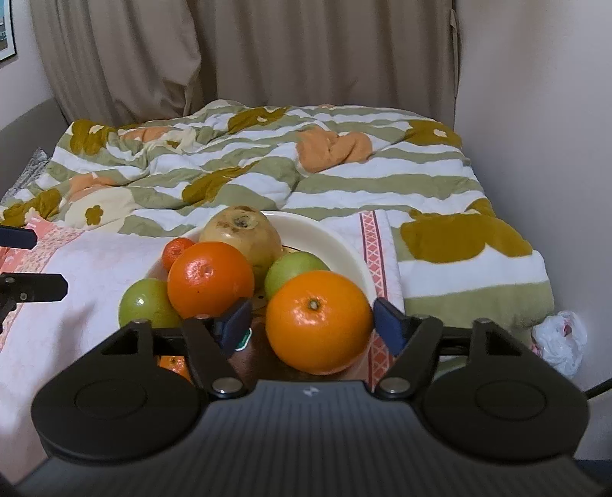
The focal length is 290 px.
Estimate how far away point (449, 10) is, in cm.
75.7
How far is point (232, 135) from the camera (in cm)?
97.0
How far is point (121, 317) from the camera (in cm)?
16.9
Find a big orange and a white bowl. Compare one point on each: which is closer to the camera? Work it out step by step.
Big orange: pixel (319, 325), depth ≈ 11.5 cm
White bowl: pixel (302, 233), depth ≈ 26.1 cm
Compare the depths: 11.5 < 26.1
Closer to the camera: big orange
